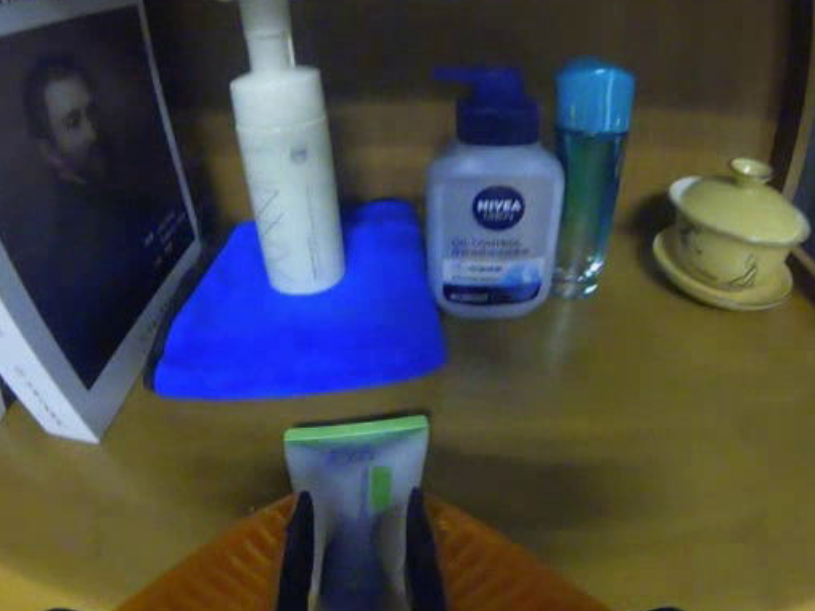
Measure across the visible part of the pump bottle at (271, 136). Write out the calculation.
Physical span ≈ 4.2 cm
Edge pixels: (238, 142), (329, 127)
Span in pixels = √((329 − 238)² + (142 − 127)²) = 92 px
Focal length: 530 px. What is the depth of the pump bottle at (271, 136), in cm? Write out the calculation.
Distance = focal length × physical span / span in pixels = 530 × 4.2 / 92 = 24.2 cm
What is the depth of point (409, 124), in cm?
31.6
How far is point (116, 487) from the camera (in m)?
0.193
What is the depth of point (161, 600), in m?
0.083
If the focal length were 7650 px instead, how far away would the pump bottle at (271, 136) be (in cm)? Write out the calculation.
Distance = focal length × physical span / span in pixels = 7650 × 4.2 / 92 = 349.2 cm
